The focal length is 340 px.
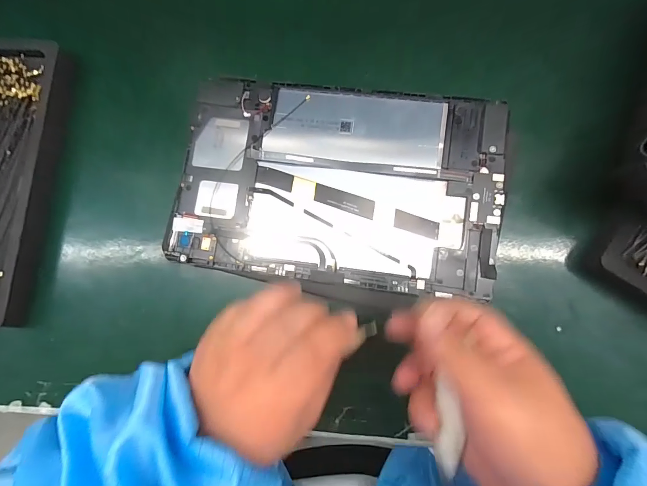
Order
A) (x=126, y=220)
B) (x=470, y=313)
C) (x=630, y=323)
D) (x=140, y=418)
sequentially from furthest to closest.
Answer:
(x=126, y=220) → (x=630, y=323) → (x=470, y=313) → (x=140, y=418)

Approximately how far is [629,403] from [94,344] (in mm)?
410

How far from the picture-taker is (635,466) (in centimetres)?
14.2

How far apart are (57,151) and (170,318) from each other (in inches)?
6.93

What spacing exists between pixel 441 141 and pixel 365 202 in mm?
73

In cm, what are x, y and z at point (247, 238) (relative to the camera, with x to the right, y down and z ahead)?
(-5.8, -0.4, 25.9)

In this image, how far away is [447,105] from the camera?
10.02 inches

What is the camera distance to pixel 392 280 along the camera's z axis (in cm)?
24.6

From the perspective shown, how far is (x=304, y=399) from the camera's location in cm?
17.3

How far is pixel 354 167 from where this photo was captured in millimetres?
257

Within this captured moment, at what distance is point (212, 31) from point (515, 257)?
49.4 cm

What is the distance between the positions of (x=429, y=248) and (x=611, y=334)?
0.150 m

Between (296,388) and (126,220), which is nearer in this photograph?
(296,388)

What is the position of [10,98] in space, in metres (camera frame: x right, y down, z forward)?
(-0.275, -0.127, 0.300)

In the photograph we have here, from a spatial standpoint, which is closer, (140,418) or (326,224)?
(140,418)

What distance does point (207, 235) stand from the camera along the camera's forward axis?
0.858 feet

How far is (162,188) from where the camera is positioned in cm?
31.2

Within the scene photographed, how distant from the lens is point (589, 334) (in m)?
0.254

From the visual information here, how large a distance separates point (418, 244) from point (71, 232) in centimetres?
29.2

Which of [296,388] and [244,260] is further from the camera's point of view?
[244,260]

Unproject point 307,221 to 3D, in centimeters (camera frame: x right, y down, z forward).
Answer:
(-1.2, -1.6, 25.7)

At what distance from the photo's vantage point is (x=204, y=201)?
26.6 cm

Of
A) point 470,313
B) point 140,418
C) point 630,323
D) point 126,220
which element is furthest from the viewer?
point 126,220
